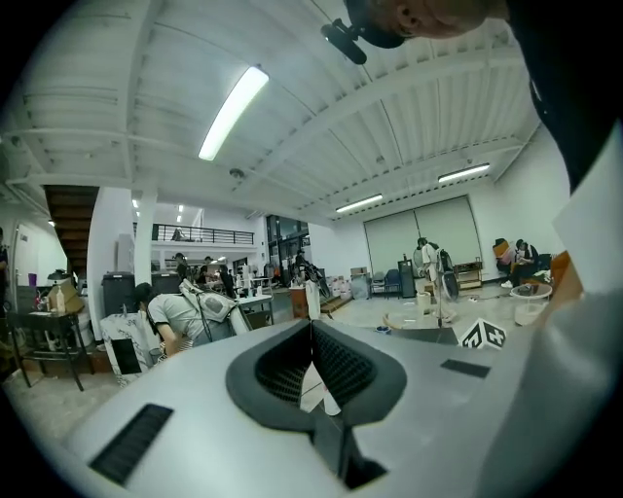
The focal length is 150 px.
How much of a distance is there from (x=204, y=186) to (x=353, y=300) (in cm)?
488.4

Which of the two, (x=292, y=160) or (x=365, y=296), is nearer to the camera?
(x=292, y=160)

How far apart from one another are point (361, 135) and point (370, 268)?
3750mm

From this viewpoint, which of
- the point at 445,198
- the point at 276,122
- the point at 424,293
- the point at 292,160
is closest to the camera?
the point at 276,122

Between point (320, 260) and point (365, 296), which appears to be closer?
point (365, 296)

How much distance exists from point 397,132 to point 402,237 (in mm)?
3293

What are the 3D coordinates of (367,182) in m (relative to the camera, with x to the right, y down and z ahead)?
(1.249, -1.478, 2.973)

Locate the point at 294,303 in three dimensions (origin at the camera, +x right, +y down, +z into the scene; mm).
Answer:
(-406, 1366, 3524)

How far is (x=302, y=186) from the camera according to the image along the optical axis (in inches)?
118.21

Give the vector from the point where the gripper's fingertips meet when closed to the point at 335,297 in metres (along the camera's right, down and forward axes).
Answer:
(0.768, 1.471, 4.397)

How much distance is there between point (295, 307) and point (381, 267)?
2935 mm

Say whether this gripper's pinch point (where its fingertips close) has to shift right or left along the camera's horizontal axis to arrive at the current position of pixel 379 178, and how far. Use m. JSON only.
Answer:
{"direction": "right", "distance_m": 1.448}

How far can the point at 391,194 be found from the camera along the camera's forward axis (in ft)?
12.240

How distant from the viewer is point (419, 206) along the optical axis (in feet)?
12.723

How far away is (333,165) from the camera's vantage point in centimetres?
240.9

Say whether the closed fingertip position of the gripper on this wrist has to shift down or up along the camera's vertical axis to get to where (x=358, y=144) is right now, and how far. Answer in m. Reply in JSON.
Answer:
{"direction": "up", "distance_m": 1.642}

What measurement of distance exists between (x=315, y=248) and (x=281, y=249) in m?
1.182

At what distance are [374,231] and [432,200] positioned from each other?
2082 mm

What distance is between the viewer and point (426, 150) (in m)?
1.915

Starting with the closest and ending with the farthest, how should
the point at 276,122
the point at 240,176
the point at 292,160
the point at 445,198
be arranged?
the point at 276,122 < the point at 240,176 < the point at 292,160 < the point at 445,198

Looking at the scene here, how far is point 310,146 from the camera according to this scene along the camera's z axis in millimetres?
1894

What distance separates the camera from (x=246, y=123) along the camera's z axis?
52.77 inches

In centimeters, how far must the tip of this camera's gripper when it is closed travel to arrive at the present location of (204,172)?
292.0

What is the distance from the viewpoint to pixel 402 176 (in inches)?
99.11

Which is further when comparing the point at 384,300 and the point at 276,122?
the point at 384,300

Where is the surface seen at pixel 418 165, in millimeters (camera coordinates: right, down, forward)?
(2090, -1630, 2274)

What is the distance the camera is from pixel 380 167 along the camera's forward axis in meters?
2.495
